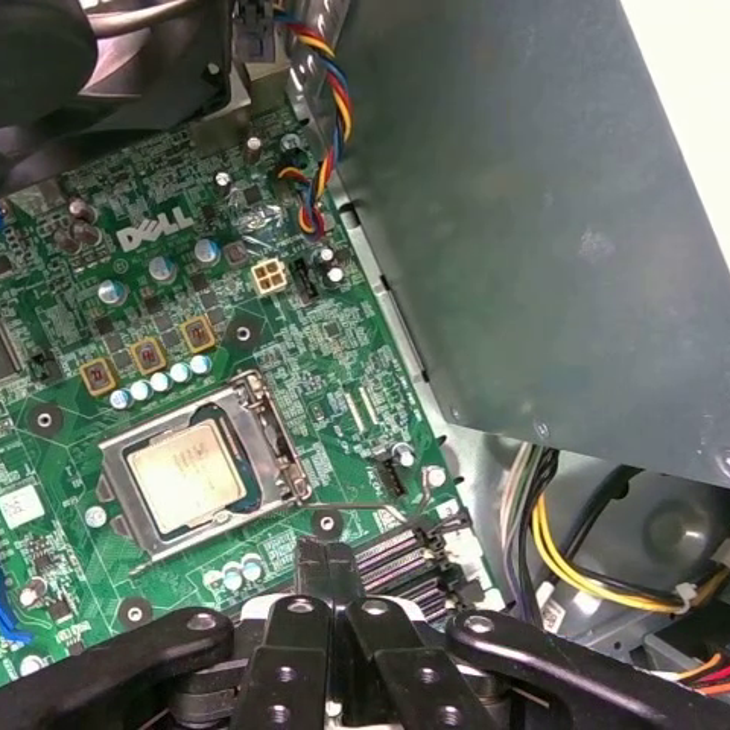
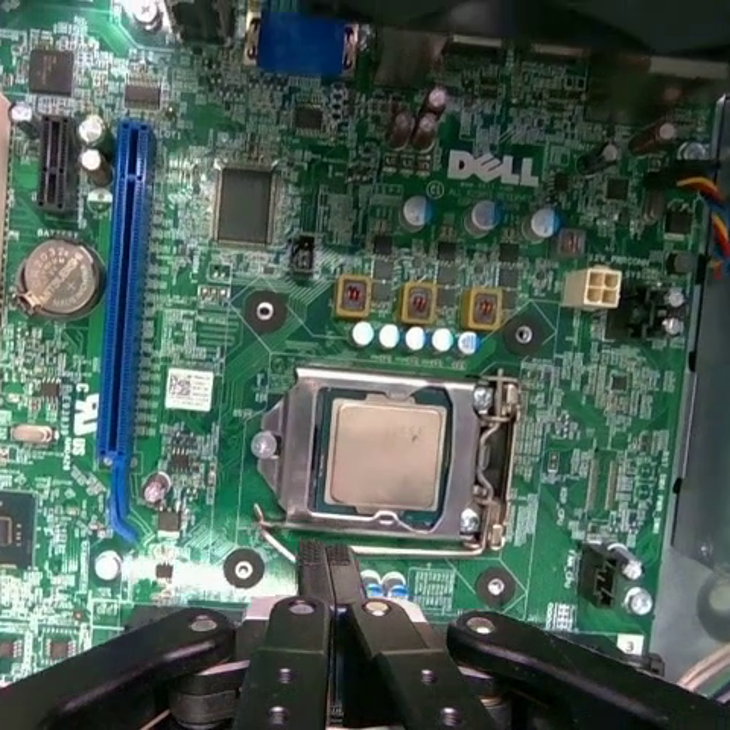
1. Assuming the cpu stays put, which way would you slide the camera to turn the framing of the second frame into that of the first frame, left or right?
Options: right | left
right
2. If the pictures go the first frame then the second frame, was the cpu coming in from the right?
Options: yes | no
no
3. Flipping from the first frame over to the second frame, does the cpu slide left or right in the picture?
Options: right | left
right
